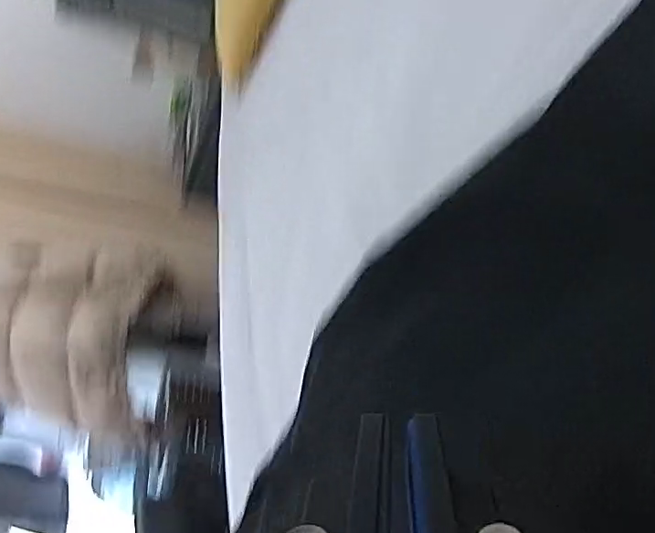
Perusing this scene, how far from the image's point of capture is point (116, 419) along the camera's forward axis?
4.381ft

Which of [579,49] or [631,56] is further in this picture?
[579,49]

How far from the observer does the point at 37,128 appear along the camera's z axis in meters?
2.046

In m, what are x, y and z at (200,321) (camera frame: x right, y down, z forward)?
(-0.392, 0.166, 1.696)

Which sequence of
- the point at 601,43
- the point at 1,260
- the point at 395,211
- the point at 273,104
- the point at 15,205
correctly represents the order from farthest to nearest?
the point at 15,205, the point at 1,260, the point at 273,104, the point at 395,211, the point at 601,43

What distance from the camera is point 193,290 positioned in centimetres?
164.5

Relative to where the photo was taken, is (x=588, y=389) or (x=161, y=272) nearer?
(x=588, y=389)

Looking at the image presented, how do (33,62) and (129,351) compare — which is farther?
(33,62)

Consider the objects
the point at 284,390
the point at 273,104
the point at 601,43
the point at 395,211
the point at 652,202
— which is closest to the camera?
the point at 652,202

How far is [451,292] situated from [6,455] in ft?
8.922

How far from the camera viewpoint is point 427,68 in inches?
13.76

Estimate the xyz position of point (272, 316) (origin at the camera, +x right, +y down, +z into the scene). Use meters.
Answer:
(-0.053, 0.048, 0.536)

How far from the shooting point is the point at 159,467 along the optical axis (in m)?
1.651

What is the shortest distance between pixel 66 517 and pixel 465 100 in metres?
2.763

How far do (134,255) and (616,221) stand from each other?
1.488 metres

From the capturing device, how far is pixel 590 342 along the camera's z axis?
159 millimetres

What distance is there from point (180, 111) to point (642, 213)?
201.9 centimetres

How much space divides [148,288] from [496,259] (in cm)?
141.8

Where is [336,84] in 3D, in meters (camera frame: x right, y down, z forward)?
(0.006, -0.174, 0.520)

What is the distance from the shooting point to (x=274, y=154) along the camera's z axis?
692 millimetres

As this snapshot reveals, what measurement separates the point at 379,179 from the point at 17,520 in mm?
2669

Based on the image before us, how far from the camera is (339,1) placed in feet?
1.956

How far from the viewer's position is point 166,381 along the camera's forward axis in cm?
190.2
